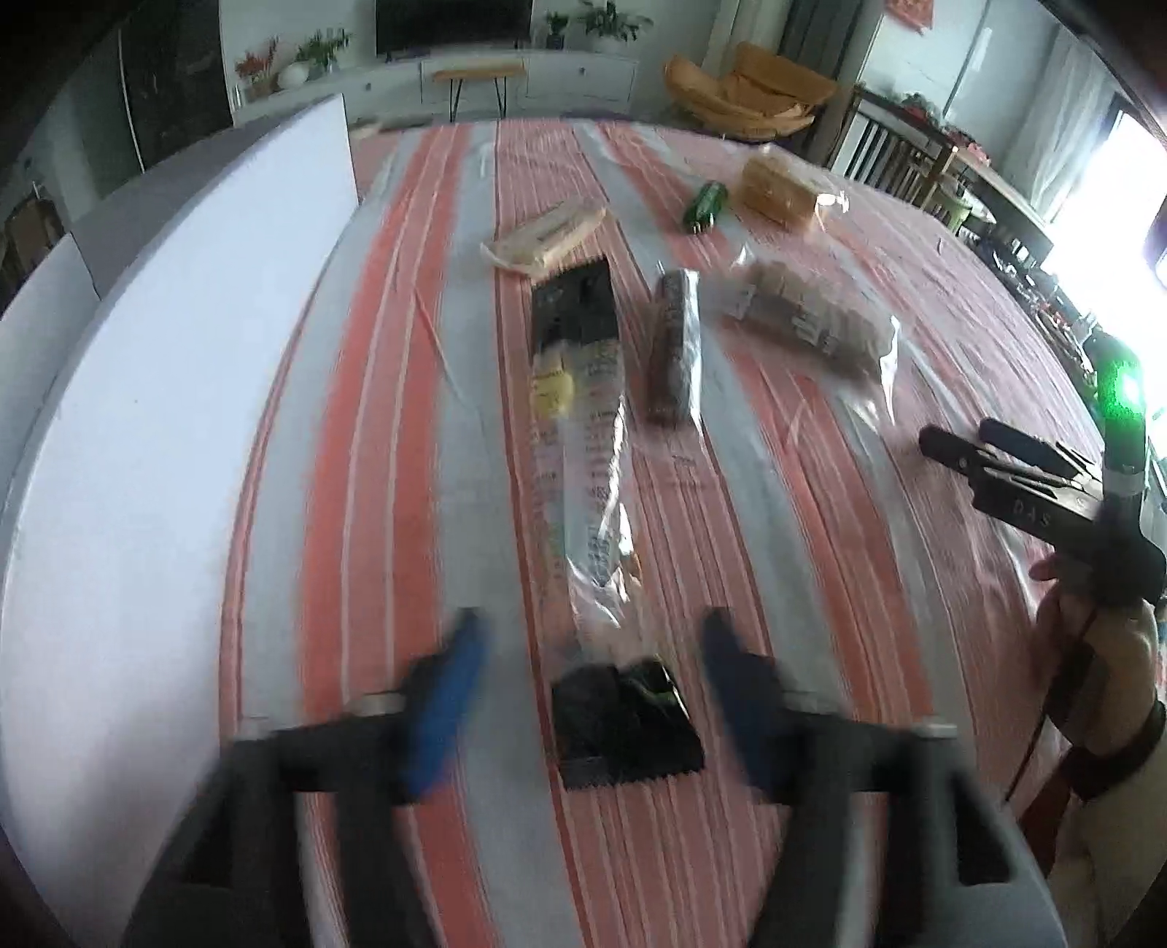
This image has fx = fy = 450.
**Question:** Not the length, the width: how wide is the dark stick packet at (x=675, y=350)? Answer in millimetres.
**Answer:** 24 millimetres

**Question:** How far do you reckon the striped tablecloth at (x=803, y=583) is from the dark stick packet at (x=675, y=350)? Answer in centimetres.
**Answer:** 11.4 centimetres

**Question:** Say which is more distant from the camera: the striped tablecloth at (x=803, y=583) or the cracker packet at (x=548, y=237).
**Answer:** the cracker packet

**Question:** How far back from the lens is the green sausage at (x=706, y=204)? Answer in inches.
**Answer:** 10.5 inches

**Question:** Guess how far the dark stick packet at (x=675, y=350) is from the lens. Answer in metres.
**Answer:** 0.192 metres

